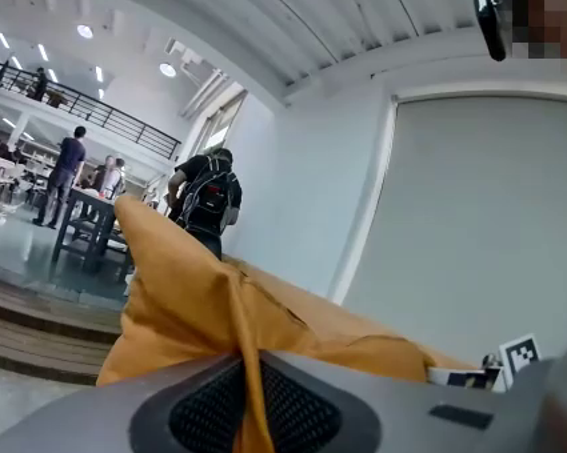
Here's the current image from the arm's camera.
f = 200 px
Of the point at [318, 104] and the point at [76, 308], the shallower in depth is the point at [76, 308].
A string stretched from the point at [354, 313] to the point at [294, 201] would measure 2.8 feet.
Between the point at [294, 201] and the point at [354, 313], the one closer to the camera is the point at [354, 313].
Between the point at [407, 141] and the point at [331, 87], the one more in the foreground is the point at [407, 141].
